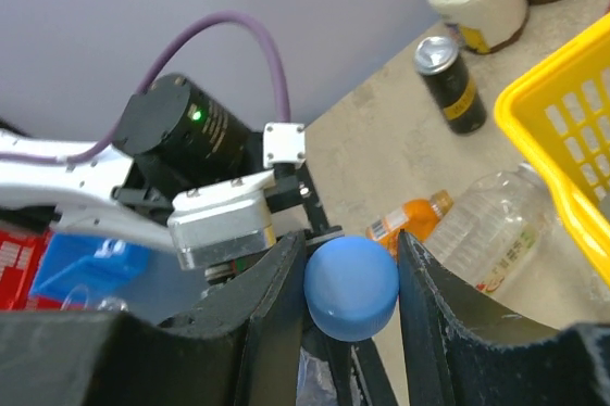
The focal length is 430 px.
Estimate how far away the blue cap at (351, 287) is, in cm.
13.2
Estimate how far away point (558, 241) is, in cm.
48.2
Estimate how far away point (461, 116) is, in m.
0.565
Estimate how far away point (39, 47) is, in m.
0.598
